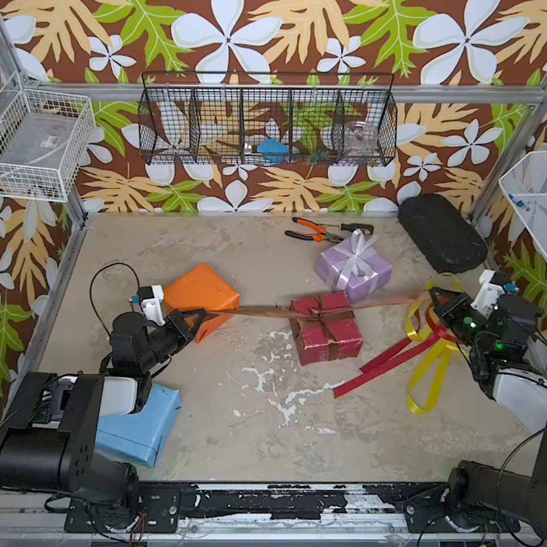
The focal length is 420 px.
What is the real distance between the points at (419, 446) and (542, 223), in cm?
62.0
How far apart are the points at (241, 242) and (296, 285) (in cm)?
20.8
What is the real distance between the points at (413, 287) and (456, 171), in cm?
35.7
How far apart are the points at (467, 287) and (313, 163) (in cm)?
51.4
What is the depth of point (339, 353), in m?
0.90
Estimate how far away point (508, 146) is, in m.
1.08
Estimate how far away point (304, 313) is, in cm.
93.1
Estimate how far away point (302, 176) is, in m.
1.17
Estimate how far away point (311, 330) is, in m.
0.91
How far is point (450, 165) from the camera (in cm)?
113.9
